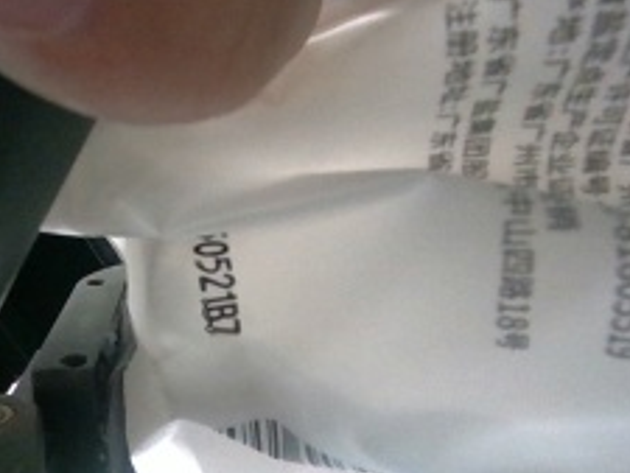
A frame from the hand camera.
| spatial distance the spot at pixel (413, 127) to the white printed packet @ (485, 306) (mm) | 18 |
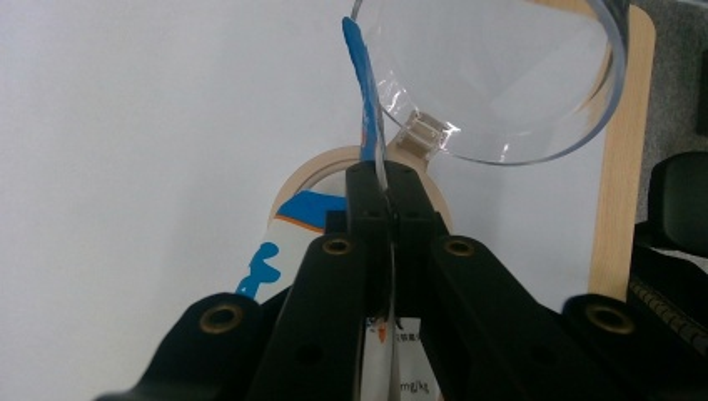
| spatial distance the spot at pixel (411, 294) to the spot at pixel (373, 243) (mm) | 16 |
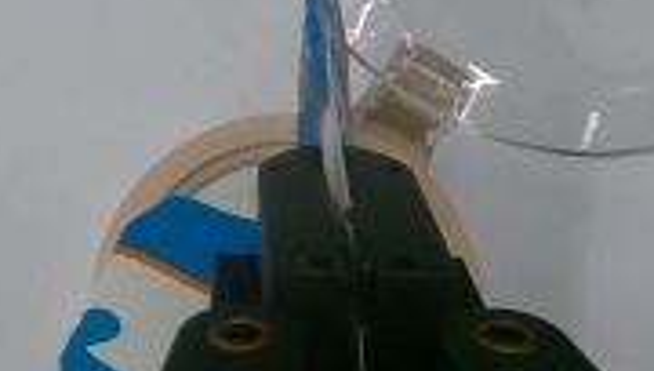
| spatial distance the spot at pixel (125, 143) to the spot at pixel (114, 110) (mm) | 12 |
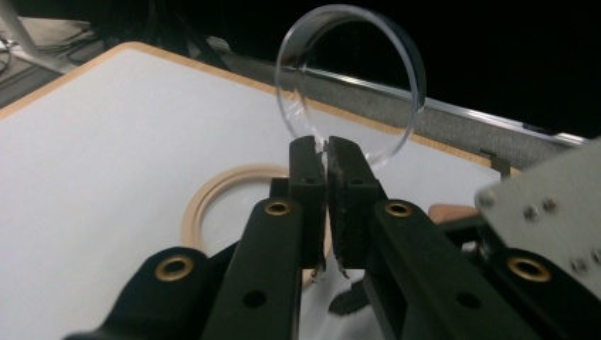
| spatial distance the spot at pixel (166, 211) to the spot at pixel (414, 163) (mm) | 249 |
